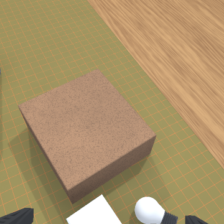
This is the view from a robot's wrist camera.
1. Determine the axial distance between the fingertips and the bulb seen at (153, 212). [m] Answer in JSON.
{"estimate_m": 0.105}
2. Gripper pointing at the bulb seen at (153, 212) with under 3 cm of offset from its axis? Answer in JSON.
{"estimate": false}
